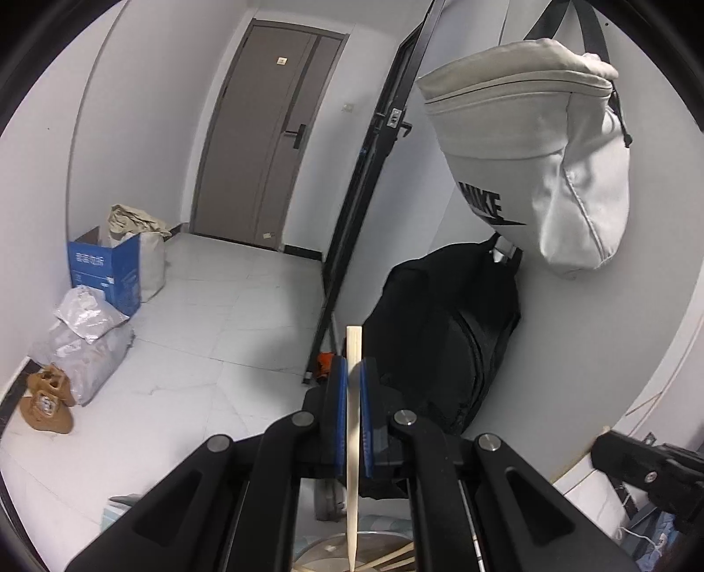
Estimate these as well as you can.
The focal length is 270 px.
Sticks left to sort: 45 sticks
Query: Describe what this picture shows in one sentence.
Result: A black gripper holds a thin pale wooden stick upright in front of a tiled hallway with a closed door, bags on the floor by the left wall, and two bags hanging on the right.
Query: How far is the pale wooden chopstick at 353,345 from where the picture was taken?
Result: 127 millimetres.
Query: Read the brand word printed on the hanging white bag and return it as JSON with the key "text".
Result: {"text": "NIKE"}
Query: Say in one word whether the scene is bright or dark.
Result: Bright
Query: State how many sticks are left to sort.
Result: There are 45 sticks left to sort.
